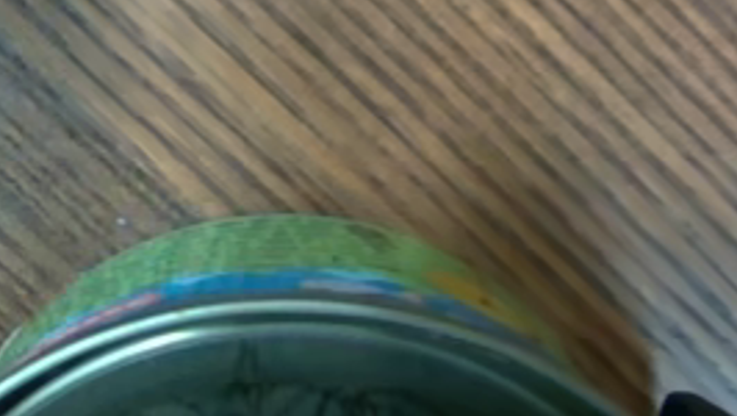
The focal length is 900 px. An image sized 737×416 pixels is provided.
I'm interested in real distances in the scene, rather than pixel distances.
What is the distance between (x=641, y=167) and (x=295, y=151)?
3.8 cm

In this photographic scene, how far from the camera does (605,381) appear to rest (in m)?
0.11

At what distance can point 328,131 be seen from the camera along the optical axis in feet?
0.32

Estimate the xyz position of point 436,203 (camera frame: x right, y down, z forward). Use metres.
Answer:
(0.007, -0.001, 0.100)

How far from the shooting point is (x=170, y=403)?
0.07m

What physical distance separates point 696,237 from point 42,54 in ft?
0.24

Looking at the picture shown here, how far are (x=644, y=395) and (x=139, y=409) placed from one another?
0.201ft

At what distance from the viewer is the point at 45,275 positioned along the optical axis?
0.317 ft

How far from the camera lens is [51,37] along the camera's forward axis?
0.09 m

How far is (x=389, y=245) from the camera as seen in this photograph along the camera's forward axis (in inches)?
3.63

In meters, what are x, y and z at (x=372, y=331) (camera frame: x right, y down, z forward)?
(0.000, 0.009, 0.070)

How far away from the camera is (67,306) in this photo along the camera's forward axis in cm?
8.6

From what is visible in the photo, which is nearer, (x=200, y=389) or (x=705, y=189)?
(x=200, y=389)

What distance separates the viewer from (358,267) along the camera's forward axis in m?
0.08

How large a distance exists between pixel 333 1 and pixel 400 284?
0.107ft

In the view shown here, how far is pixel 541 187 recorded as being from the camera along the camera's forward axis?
10.1 centimetres

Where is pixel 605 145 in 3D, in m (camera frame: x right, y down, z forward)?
(0.025, -0.007, 0.101)

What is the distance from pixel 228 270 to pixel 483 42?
3.9 cm

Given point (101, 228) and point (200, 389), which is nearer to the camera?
point (200, 389)
